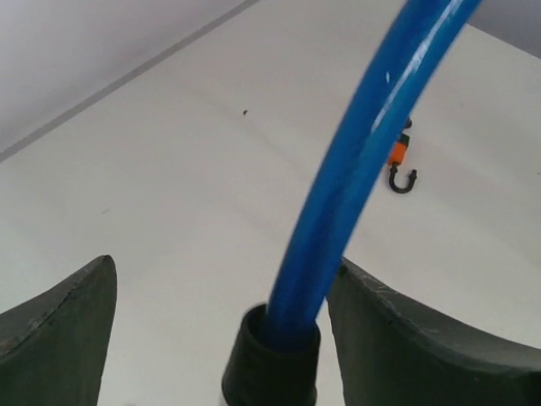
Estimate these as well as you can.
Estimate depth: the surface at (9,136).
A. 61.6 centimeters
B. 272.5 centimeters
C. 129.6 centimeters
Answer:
A.
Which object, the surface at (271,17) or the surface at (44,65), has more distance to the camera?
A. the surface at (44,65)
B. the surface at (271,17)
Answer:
B.
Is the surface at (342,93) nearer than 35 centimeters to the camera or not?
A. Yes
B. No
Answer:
B.
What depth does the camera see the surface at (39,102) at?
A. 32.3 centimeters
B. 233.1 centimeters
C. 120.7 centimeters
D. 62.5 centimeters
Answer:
D.
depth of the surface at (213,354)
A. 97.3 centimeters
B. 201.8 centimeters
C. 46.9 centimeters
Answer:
C.
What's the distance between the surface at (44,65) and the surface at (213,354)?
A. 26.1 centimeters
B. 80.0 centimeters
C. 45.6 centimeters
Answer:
C.
